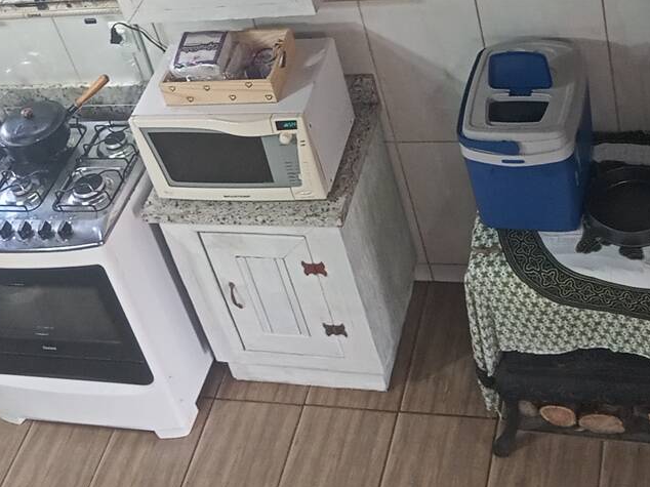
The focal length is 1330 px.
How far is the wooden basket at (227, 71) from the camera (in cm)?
396.7
